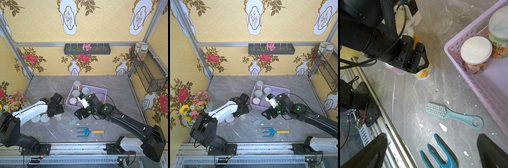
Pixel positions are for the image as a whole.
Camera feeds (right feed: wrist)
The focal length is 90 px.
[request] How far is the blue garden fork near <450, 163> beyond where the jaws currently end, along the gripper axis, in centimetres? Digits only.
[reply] 6.4
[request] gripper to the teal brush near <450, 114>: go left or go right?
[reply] right
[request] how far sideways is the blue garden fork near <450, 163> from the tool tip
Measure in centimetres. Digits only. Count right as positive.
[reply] 4.9
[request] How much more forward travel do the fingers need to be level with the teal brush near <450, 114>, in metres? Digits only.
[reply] 0.143
